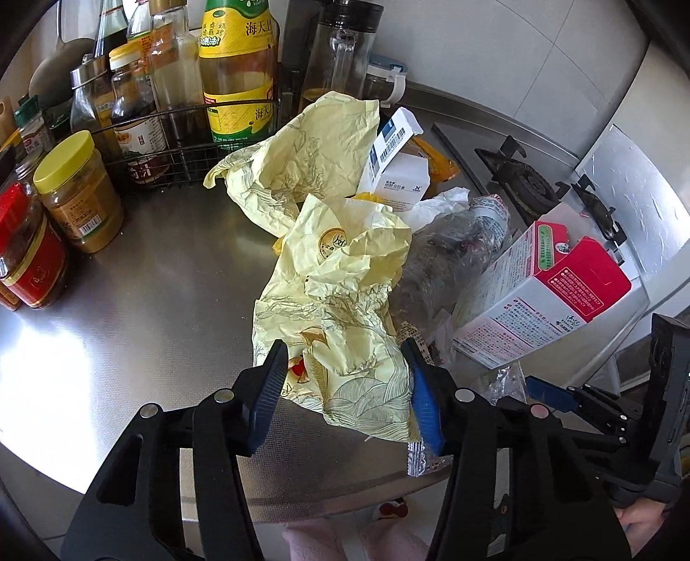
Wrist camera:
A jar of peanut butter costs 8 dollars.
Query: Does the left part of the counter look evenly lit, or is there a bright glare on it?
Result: There is a bright glare.
Query: From the shiny metal counter located at (142,311), how far is the yellow paper wrapper located at (340,294)? Report lengths in metres. Just the number.
Result: 0.180
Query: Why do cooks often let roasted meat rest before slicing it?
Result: Resting helps the meat keep more of its juices when it is cut.
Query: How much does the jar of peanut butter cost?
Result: 8 dollars
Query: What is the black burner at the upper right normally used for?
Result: It is used for heating pots and pans to cook food.
Query: Point (365,198) is how far from the camera? Report lengths in metres. Just the number.
Result: 0.197
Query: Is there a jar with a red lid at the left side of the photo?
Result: Yes, there is.
